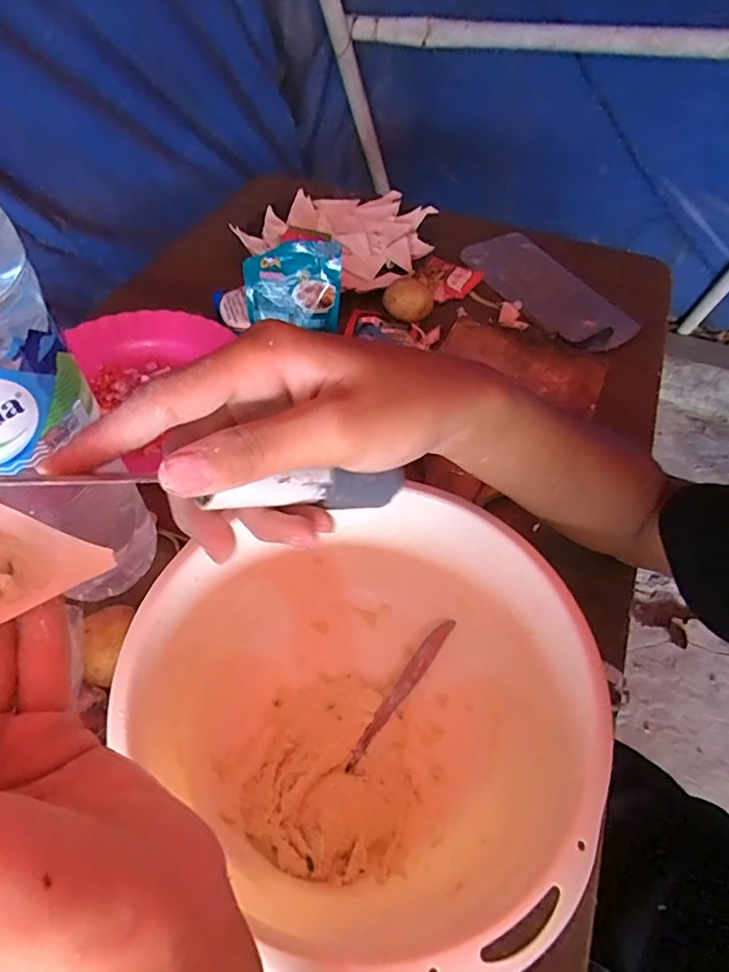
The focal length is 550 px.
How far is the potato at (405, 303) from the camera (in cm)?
60.6
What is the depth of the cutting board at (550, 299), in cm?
65.5
